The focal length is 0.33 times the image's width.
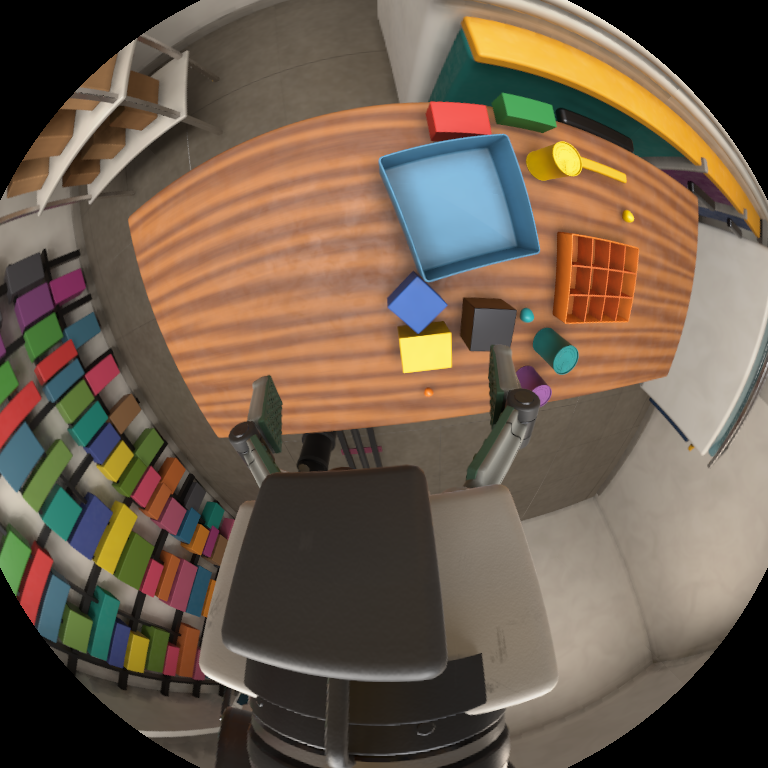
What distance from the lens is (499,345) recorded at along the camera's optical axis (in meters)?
0.14

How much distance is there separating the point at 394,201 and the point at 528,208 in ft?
0.67

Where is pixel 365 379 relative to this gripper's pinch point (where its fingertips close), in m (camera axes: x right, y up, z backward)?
(-0.036, 0.004, -0.383)

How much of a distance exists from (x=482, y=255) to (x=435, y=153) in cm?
19.6

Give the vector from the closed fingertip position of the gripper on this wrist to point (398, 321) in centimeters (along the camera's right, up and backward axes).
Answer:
(3.0, 11.1, -31.1)

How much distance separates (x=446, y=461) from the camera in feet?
6.57

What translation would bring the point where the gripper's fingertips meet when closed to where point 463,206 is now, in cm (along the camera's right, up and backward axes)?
(13.6, 29.3, -18.6)

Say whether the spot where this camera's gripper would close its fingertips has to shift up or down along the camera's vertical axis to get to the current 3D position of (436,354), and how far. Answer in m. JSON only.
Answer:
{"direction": "up", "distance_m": 0.046}

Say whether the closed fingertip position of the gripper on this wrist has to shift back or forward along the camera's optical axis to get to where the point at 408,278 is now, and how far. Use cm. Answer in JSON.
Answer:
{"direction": "forward", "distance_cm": 24.4}

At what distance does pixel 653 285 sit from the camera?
37.5 cm

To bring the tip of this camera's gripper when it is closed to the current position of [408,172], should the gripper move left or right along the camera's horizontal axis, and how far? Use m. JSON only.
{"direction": "right", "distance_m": 0.042}

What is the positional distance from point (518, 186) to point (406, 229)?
0.654 ft

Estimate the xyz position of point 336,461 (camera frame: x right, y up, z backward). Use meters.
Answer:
(-0.385, -0.628, -1.990)

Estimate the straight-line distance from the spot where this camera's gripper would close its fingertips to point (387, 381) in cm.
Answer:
38.6

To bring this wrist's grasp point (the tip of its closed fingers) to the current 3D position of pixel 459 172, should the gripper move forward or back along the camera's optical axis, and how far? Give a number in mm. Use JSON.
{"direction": "forward", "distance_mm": 152}

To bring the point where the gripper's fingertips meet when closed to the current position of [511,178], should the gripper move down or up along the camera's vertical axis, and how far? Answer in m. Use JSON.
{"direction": "up", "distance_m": 0.317}

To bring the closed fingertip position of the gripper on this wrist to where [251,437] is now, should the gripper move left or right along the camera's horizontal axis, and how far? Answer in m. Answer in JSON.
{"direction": "left", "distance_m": 0.059}

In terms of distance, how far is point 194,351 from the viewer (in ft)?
1.61

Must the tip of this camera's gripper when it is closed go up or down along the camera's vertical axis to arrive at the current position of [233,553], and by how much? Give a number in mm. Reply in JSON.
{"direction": "down", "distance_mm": 49}

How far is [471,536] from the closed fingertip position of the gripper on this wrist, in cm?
12.0
